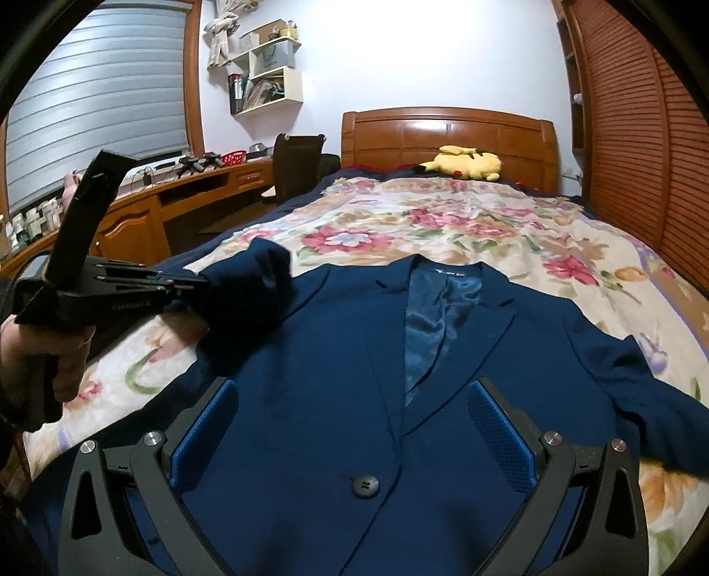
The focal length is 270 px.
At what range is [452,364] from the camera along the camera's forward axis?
254 millimetres

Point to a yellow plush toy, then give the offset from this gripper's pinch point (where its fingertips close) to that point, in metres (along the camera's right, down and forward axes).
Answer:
(461, 163), offset (0.593, -0.784, 1.123)

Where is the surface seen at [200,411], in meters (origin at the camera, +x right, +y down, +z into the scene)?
(-0.052, 0.037, 0.079)

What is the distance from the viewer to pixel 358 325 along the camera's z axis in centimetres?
32.2

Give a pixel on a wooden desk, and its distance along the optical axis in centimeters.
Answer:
[177, 200], 109.7 centimeters

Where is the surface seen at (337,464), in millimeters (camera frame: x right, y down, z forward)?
(-9, 114, 170)

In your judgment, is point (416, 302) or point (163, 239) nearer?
point (416, 302)

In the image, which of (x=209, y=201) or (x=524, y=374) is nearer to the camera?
(x=524, y=374)

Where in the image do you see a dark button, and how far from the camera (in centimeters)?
(366,486), 15.1 centimeters

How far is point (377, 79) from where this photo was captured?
4.535 feet

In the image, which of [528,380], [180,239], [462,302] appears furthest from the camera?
[180,239]

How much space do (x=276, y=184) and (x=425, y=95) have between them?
1.14 metres

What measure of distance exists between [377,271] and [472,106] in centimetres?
162.1

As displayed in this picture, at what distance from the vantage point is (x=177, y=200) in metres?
1.09

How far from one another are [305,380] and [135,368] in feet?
0.82

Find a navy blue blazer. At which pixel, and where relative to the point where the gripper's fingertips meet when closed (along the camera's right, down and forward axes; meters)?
(346, 381), offset (-0.005, 0.037, 0.117)

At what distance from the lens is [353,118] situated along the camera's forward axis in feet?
5.08

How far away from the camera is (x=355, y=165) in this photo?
155.2 cm

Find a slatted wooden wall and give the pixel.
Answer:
(643, 155)

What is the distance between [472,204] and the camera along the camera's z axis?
93.7cm

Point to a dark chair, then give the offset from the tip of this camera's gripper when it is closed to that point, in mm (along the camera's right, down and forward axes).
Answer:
(297, 164), offset (-268, -727, 1106)

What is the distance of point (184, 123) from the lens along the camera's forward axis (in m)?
1.31

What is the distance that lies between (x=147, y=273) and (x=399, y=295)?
30.7 cm
